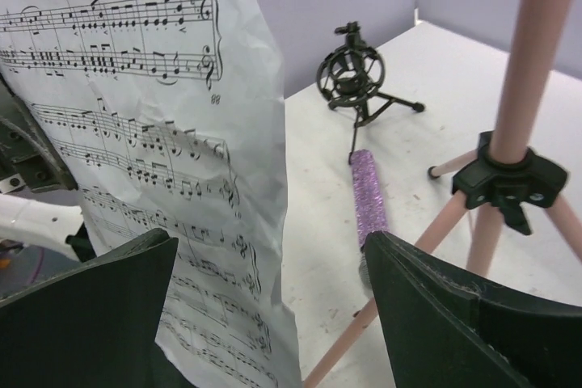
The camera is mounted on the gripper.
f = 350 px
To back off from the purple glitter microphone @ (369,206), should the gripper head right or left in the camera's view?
left

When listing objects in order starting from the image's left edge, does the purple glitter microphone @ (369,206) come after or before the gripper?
after

